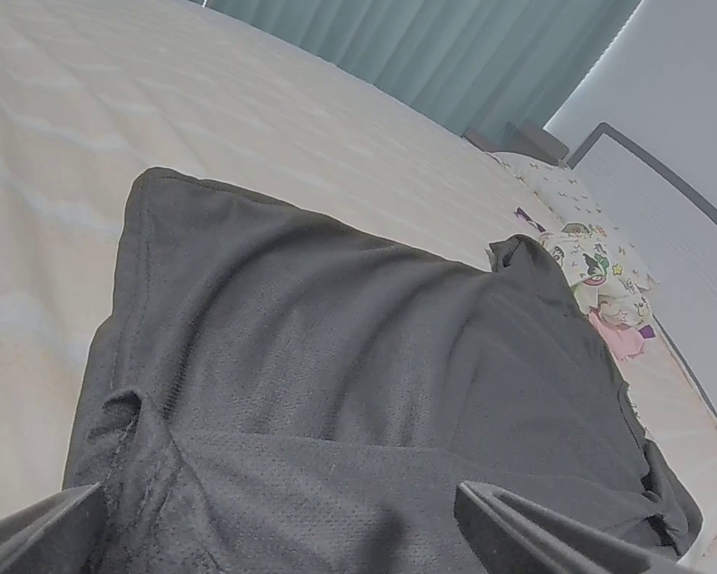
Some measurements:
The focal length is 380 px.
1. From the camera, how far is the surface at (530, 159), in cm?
The surface at (530, 159) sits about 149.3 cm away.
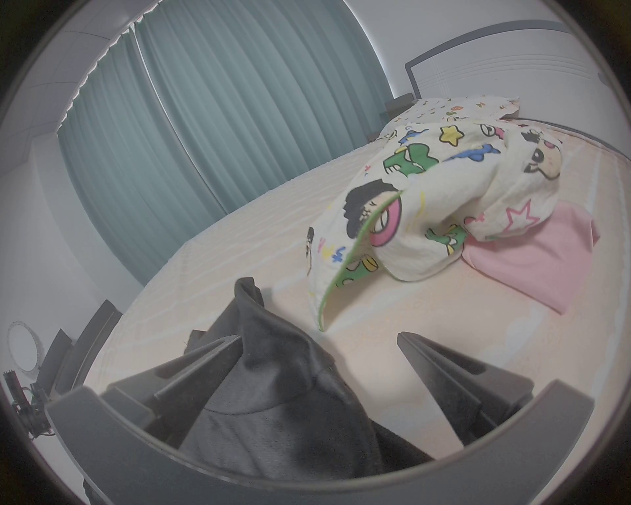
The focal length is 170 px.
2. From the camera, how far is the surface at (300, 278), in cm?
The surface at (300, 278) sits about 18.6 cm away.
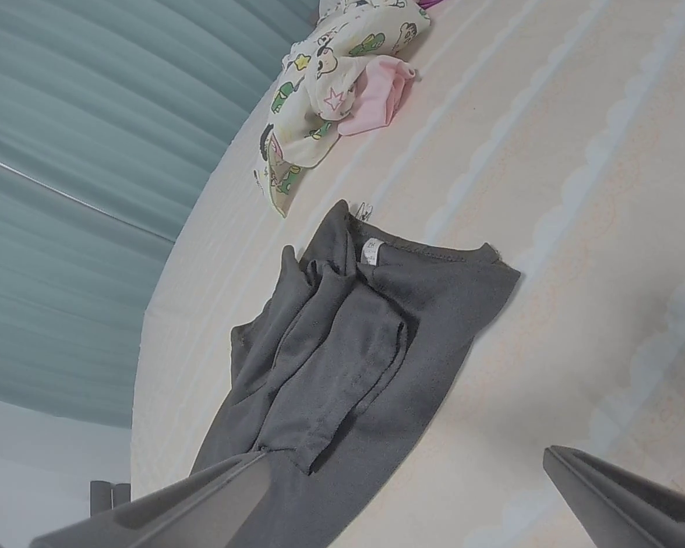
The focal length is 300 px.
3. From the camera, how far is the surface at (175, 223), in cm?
The surface at (175, 223) sits about 162.5 cm away.
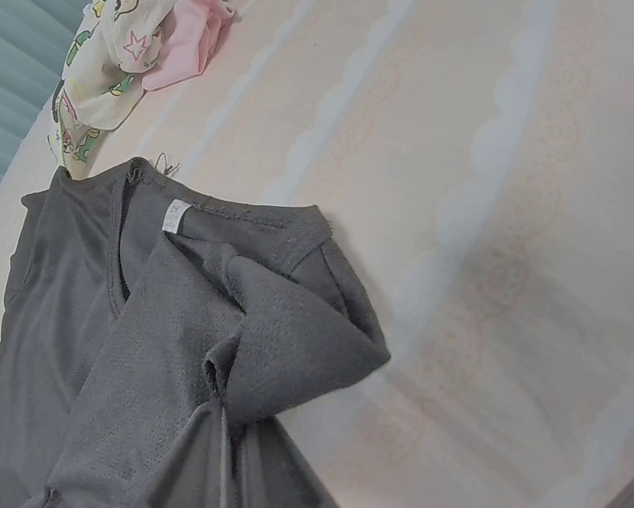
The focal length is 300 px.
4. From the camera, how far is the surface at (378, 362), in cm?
The surface at (378, 362) sits about 9.6 cm away.
